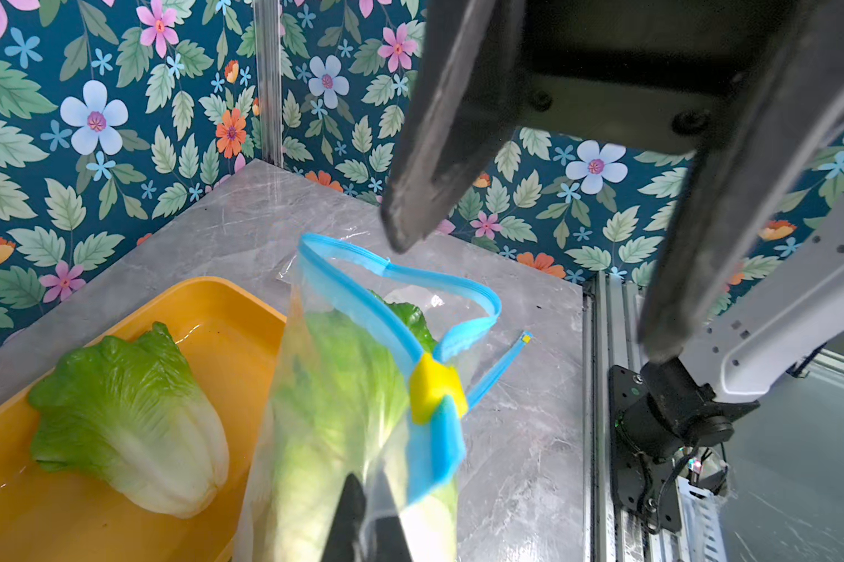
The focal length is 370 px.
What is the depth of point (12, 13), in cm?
37.0
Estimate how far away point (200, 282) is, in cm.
47.2
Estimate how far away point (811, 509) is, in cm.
44.1
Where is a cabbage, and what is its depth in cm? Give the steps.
Location: (128, 426)
Edge pixels: (75, 350), (170, 513)
Span in pixels = √((170 - 75)² + (513 - 350)²) = 189 px
Actual span ≈ 16.6 cm
Distance = focal length × actual span / span in pixels = 370 × 16.6 / 189 = 32.5 cm
